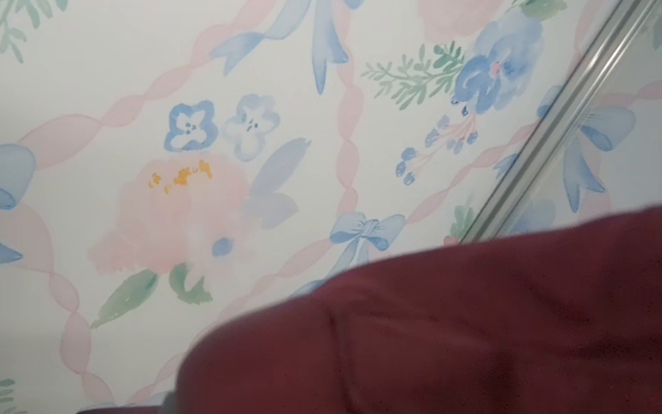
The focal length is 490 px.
[INFO] which nearer the spot at pixel 445,196 vs the spot at pixel 196,63: the spot at pixel 196,63
[INFO] which nearer the spot at pixel 414,65 vs the spot at pixel 602,86: the spot at pixel 414,65
[INFO] measured depth of the spot at pixel 368,199: 72.5 cm
[INFO] the spot at pixel 299,280 depth estimate: 72.8 cm
[INFO] the spot at pixel 304,222 camera range: 67.0 cm
